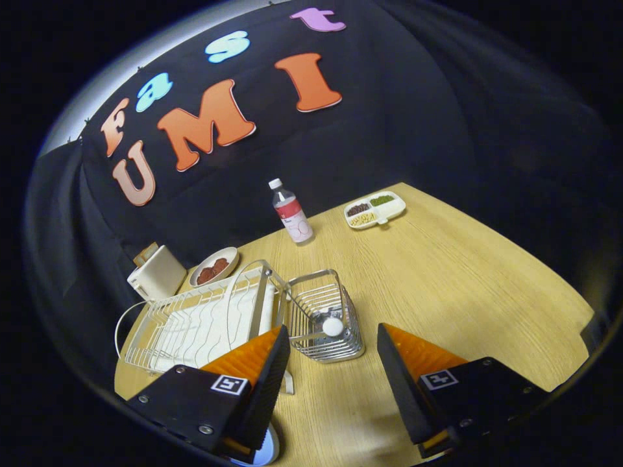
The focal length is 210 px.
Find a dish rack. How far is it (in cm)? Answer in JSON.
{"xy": [202, 322], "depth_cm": 35.8}
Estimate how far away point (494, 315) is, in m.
0.173
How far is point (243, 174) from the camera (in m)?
0.629
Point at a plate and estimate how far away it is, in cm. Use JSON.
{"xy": [390, 209], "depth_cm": 47.6}
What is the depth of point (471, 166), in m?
0.617
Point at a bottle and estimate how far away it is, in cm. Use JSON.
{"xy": [286, 205], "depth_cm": 46.5}
